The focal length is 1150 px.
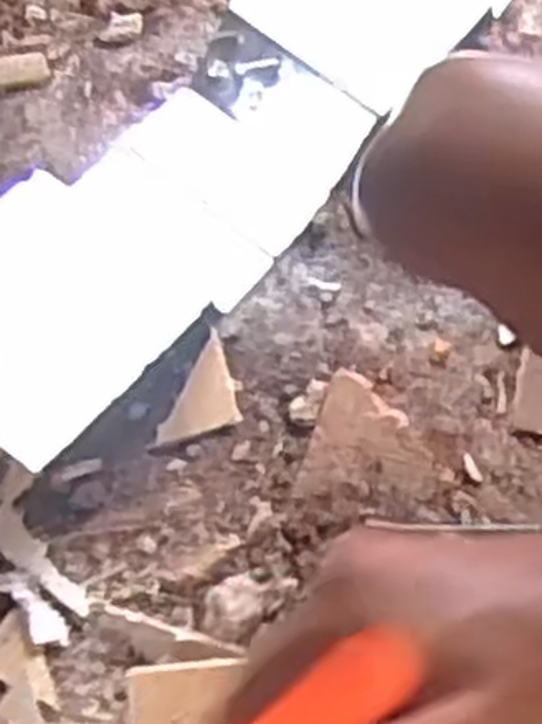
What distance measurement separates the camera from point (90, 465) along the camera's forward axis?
2.077ft

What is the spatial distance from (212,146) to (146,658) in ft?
1.096

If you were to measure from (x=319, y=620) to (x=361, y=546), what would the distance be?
23 mm

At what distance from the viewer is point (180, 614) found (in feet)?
1.962

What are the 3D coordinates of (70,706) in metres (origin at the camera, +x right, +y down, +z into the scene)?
(-0.095, 0.164, 0.579)

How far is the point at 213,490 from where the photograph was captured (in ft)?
2.052

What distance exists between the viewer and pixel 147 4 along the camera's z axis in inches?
30.97

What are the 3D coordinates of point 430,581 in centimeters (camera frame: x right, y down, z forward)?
(4.4, 6.0, 32.1)

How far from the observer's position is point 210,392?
0.646 metres

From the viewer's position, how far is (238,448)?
635 millimetres

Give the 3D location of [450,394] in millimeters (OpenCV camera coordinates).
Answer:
(106, 19, 672)

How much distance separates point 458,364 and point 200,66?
10.52 inches

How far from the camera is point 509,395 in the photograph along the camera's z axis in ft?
2.222

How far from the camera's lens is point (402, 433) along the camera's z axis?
2.093ft

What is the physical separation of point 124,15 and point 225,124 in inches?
4.18

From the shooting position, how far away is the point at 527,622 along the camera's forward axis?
12.47 inches
